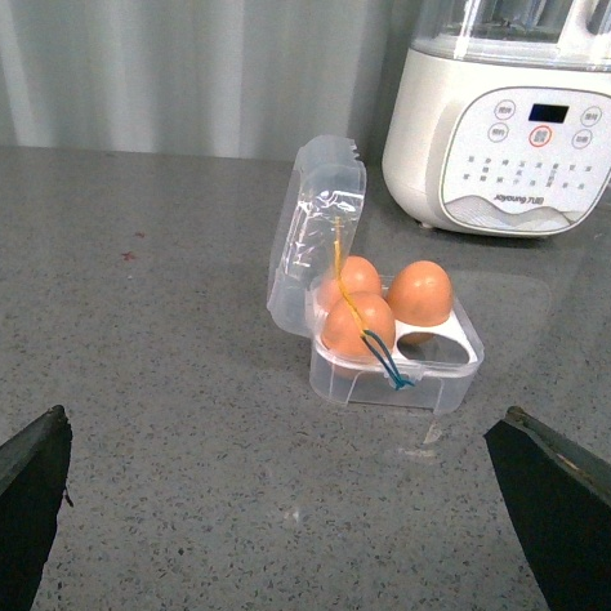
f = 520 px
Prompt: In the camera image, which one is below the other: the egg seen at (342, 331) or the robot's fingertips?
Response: In the camera image, the robot's fingertips are below the egg seen at (342, 331).

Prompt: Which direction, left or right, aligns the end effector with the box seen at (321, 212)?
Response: The answer is right.

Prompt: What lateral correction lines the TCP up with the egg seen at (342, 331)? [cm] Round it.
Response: Approximately 5 cm to the right.

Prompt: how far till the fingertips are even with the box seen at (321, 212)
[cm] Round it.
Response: That'd be 17 cm.

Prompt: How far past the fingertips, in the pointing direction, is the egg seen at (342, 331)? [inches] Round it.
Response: 7 in in the pointing direction.

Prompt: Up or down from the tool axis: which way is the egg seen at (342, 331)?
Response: It's down in the gripper's frame.

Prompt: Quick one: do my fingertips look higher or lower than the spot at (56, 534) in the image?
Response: In the image, the fingertips appear higher than the spot at (56, 534).

